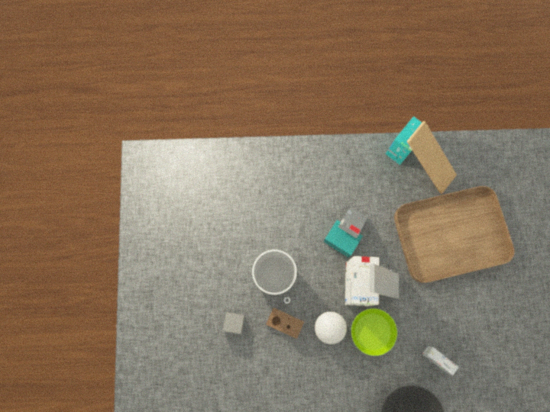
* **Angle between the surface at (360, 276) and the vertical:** 90 deg
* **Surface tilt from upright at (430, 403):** 38 deg
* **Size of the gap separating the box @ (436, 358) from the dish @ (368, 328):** 6.5 centimeters
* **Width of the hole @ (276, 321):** 2.0 centimeters
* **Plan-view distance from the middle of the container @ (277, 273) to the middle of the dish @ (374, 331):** 24.7 centimeters
